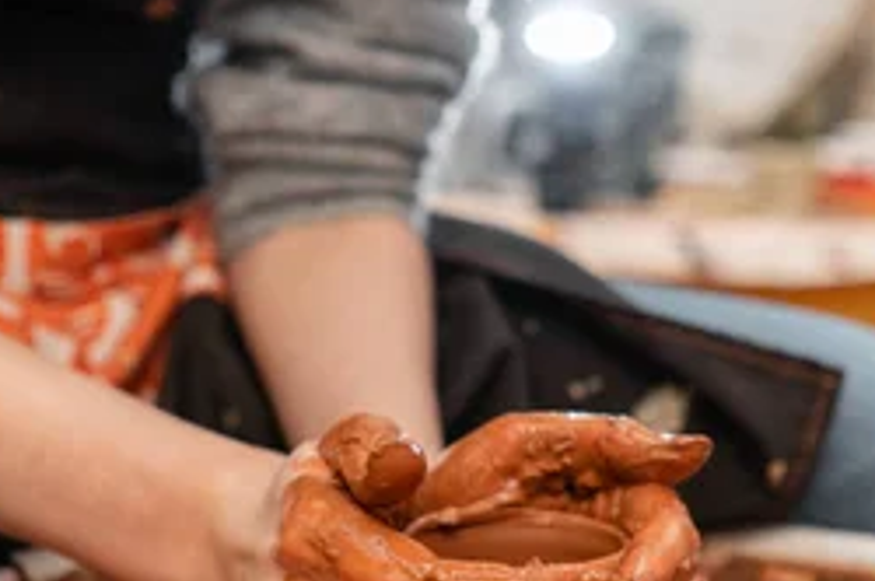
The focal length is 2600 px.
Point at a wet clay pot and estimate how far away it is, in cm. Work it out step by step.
Position in the image: (526, 540)
Endpoints: (418, 540), (624, 540)
Span in the image = 624 - 418 = 206 px
Actual span ≈ 7.5 cm
Depth = focal length * actual span / span in the image = 2600 * 7.5 / 206 = 94.7 cm
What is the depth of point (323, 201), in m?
1.188
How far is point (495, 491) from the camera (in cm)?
93.7
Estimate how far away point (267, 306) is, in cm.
116.4
